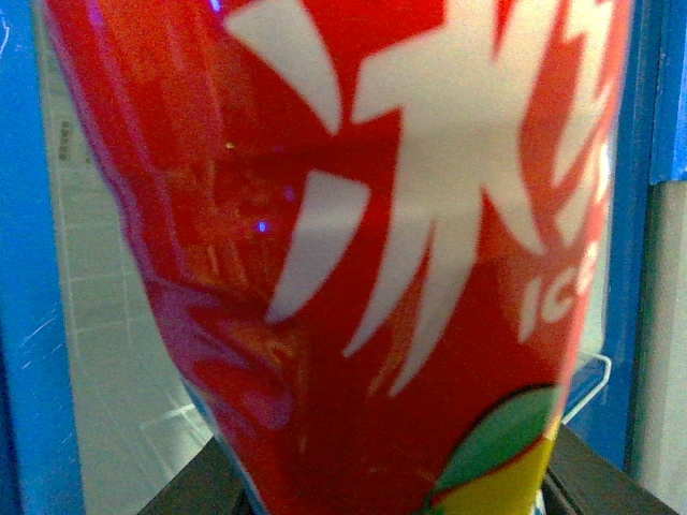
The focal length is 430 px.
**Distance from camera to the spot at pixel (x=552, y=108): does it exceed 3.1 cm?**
Yes.

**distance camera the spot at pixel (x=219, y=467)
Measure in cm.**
7.3 cm.

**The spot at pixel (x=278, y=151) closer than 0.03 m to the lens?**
No.

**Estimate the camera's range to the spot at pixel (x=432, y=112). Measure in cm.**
5.7 cm.

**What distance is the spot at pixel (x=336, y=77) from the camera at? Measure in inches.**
2.2 in.

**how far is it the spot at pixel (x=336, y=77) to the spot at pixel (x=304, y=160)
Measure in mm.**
11 mm.

